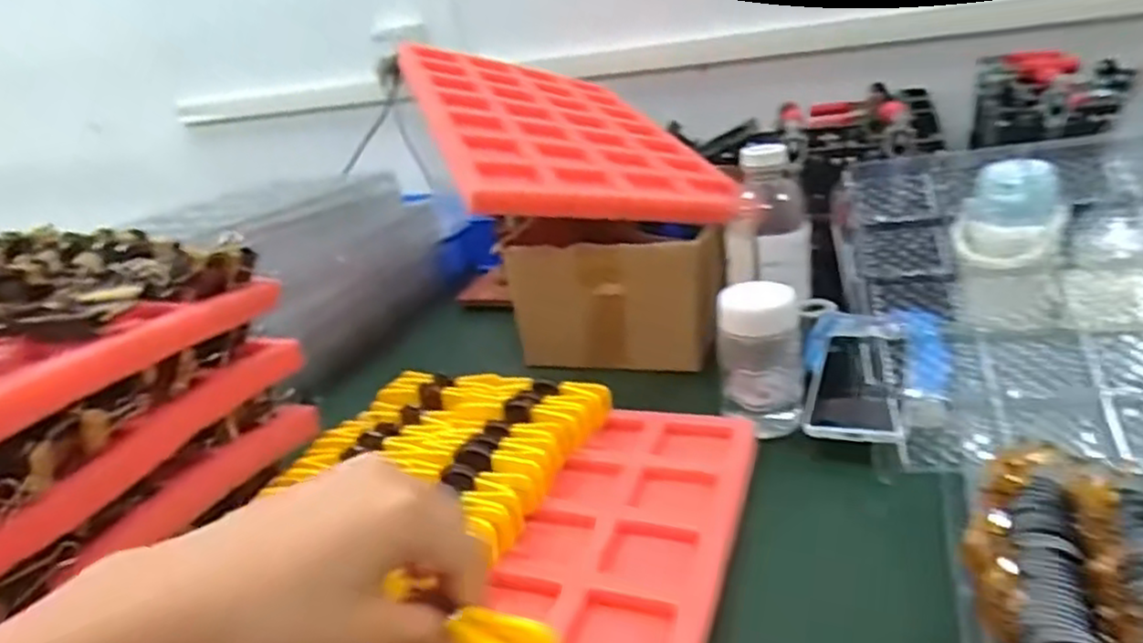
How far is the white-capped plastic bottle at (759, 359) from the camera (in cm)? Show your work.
Opposite edges: (755, 280), (764, 439)
Physical span ≈ 14.4 cm
Span in pixels = √((764 − 755)² + (439 − 280)²) = 159 px
Focal length ≈ 710 px
Depth = focal length × physical span ÷ span in pixels = 710 × 14.4 ÷ 159 = 64.3 cm
